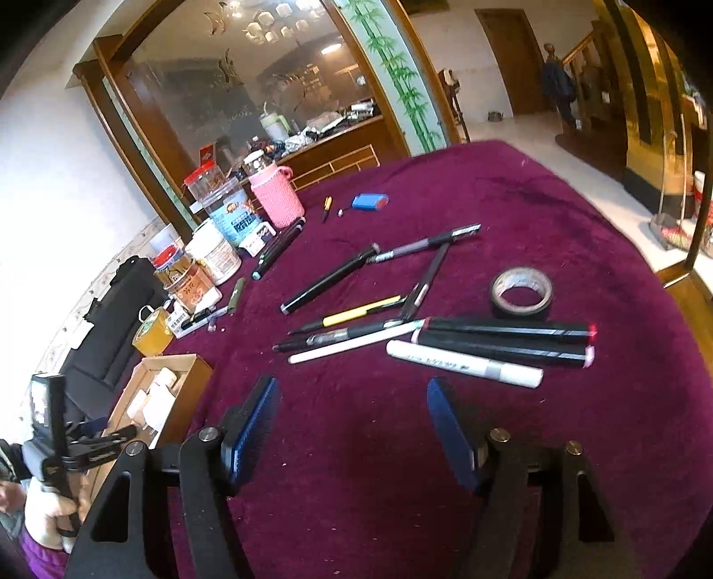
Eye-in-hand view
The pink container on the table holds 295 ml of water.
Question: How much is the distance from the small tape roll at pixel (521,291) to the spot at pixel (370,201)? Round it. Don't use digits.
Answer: thirteen inches

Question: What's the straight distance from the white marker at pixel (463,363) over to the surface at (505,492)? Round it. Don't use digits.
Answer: six inches

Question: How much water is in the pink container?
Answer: The pink container holds 295 ml of water.

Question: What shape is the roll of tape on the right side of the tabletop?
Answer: It is ring-shaped, with a round hole in the middle.

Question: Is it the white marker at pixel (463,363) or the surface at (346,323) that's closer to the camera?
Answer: the white marker at pixel (463,363)

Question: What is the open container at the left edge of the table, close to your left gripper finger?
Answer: A cardboard box

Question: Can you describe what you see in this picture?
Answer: Your two gripper fingers reach over a table with a dark purple cloth, where pens, markers and tape are scattered near some jars and a box, with a room and stairs behind.

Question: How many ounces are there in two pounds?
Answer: There are 32 ounces in two pounds.

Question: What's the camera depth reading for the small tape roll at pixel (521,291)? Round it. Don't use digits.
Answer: nine inches

